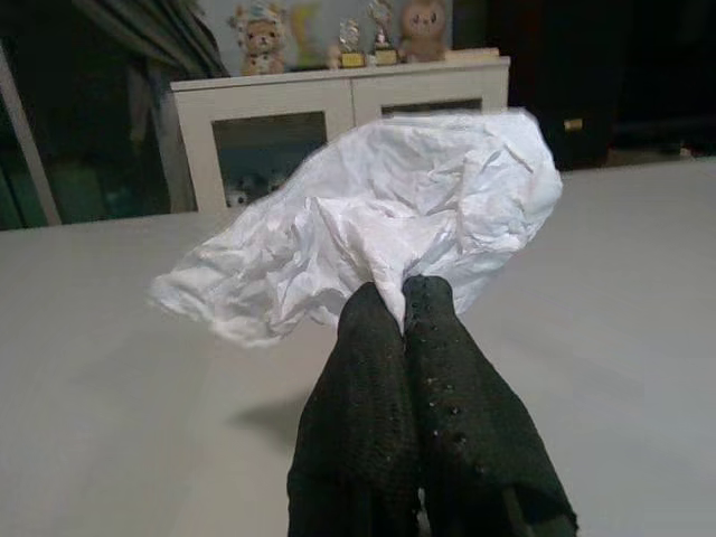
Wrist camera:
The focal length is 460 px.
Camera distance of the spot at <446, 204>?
11.7 cm
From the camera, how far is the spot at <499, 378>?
6.8 cm
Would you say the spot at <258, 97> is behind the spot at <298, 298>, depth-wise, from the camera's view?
Yes
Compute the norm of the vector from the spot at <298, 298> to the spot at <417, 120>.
6.0 cm
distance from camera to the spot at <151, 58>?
108.1 cm
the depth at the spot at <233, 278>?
13.4 cm
